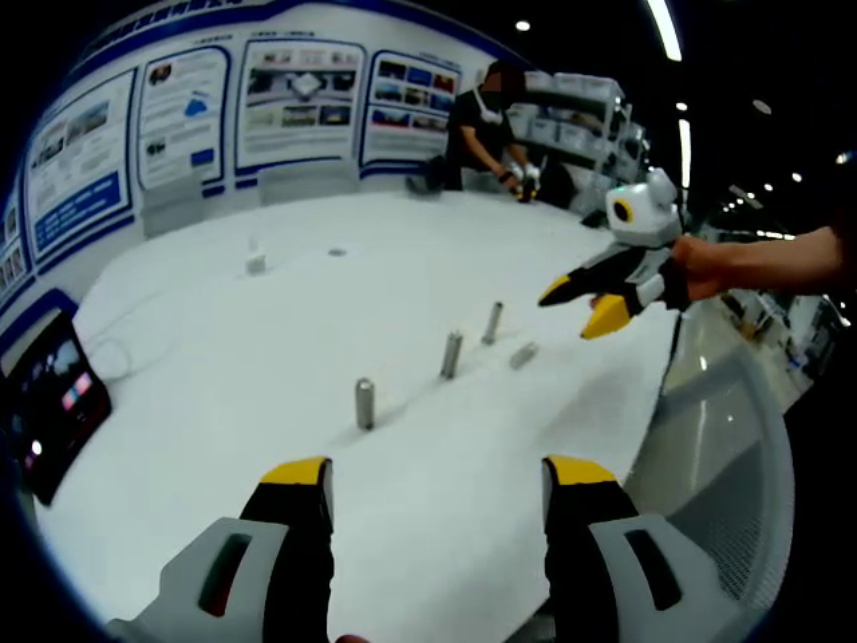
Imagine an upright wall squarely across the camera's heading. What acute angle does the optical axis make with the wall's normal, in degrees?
35 degrees

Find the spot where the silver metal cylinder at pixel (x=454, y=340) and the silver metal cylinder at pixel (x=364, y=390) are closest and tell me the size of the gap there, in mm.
96 mm

